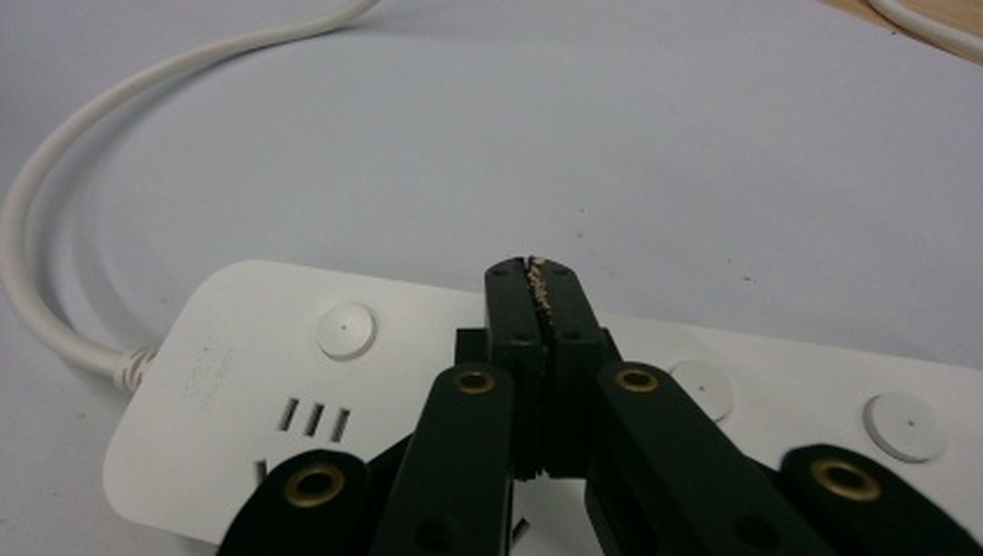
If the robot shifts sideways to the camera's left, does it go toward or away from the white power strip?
Toward.
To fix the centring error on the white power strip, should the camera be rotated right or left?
Left.
